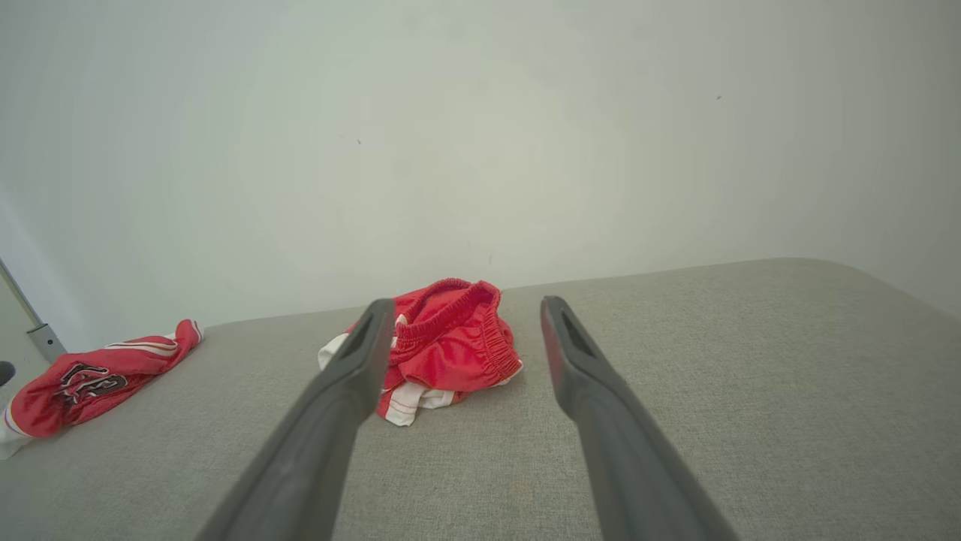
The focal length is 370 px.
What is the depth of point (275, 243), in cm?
76.2
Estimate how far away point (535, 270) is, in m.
0.681
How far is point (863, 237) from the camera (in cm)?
55.2
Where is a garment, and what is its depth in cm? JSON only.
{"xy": [455, 359], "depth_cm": 30.2}
